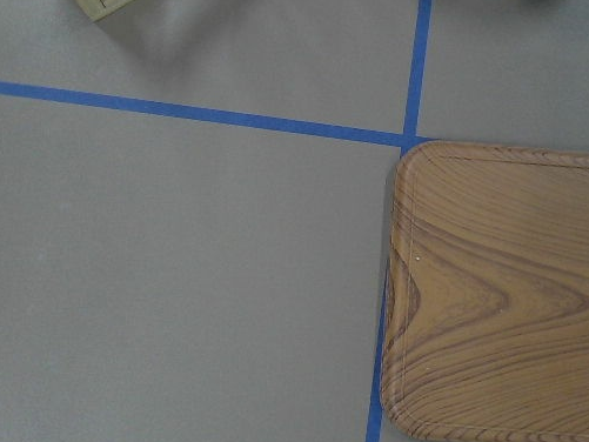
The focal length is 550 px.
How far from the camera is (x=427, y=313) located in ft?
1.28

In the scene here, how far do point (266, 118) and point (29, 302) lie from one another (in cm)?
22.4

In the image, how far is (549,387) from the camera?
38.1cm

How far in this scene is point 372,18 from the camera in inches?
16.81

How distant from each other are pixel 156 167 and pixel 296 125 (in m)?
0.11

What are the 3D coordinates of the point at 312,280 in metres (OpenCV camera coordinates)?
(0.013, 0.044, 0.407)

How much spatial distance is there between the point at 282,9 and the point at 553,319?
1.014ft

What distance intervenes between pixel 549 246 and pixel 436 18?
7.67 inches

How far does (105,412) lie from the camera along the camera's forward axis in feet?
1.32

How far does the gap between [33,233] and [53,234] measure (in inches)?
0.60

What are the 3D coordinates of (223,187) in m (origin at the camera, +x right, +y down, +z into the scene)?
(-0.053, -0.025, 0.417)

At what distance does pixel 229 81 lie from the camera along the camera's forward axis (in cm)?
42.6

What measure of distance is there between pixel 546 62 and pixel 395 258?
0.19 meters

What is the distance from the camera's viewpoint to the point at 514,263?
0.39 m

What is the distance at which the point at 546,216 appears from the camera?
1.292 feet

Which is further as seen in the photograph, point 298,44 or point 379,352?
point 298,44

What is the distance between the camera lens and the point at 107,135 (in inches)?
16.72

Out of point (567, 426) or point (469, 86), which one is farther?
point (469, 86)

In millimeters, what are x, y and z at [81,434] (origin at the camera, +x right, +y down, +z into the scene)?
(-155, 155, 402)

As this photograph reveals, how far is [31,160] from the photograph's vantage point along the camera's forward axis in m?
0.42
